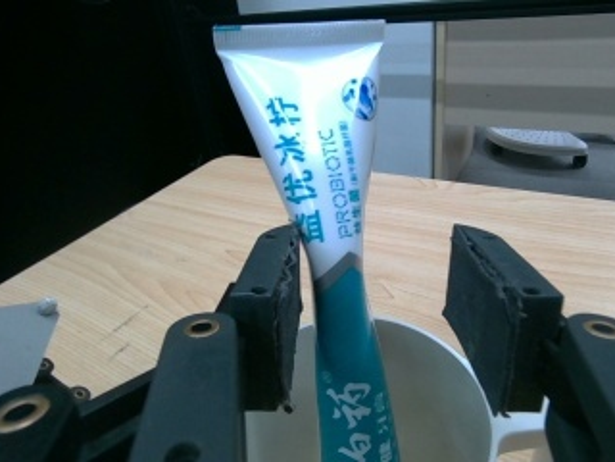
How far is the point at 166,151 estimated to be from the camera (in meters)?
1.525

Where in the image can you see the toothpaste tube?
(318, 153)

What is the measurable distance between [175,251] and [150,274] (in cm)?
3.3

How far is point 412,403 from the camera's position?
0.469 ft

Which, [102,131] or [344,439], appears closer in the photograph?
[344,439]

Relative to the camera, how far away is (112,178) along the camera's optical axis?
1396 mm

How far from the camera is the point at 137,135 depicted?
1.419 m

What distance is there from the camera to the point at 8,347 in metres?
0.127

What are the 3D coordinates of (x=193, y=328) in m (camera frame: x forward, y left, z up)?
(0.069, 0.018, -0.016)

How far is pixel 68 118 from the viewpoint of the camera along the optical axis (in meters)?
1.233

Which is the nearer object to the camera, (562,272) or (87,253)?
(562,272)

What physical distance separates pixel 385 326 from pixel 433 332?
0.440 ft

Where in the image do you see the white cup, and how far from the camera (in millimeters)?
(433, 405), 135 millimeters

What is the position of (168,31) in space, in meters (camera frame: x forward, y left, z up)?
(1.304, 0.422, 0.608)

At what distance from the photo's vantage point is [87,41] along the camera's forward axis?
1.217m

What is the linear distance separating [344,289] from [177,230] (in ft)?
1.144

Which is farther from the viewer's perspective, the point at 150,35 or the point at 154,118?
the point at 154,118

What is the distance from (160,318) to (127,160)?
4.086 ft

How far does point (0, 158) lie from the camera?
44.35 inches
